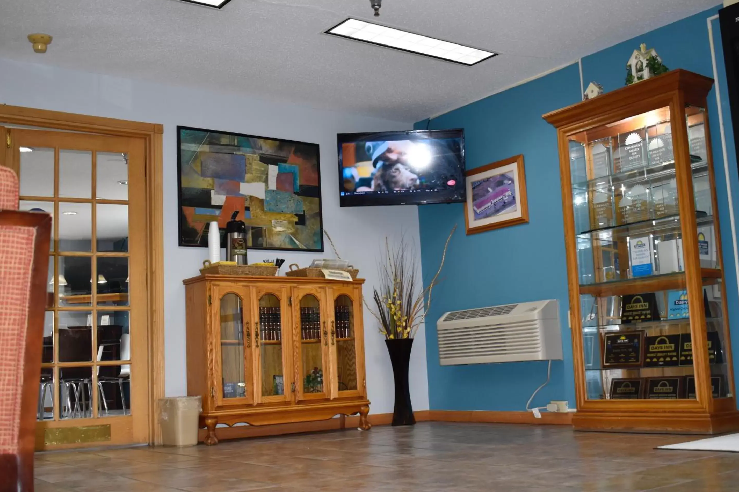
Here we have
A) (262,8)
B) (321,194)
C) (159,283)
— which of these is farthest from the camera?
(321,194)

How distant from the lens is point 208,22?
14.2 feet

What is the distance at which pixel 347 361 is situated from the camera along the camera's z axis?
539 cm

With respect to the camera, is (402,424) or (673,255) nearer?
(673,255)

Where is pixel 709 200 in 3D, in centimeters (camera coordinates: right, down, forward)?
(198, -27, 428)

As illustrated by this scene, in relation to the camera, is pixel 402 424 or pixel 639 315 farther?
pixel 402 424

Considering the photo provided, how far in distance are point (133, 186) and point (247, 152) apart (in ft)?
2.96

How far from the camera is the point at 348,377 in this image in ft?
17.6

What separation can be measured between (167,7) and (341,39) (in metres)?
1.10

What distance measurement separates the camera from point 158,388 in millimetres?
4907

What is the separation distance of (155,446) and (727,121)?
405 centimetres

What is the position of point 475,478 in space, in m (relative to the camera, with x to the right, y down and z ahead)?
(0.39, 0.86, 2.71)

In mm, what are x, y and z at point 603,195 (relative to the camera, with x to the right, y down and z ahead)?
(1488, -318, 4679)

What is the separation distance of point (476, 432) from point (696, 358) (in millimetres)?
1418

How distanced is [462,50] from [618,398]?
2460 millimetres

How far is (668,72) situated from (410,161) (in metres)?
2.17

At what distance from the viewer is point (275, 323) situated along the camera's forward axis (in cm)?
508

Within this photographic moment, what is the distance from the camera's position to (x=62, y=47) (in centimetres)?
456

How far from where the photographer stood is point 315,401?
16.9ft

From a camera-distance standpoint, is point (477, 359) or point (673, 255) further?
point (477, 359)

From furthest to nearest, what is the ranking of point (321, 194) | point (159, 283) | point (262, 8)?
point (321, 194) → point (159, 283) → point (262, 8)

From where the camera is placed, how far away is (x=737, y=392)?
13.6 ft

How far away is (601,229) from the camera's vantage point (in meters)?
4.66
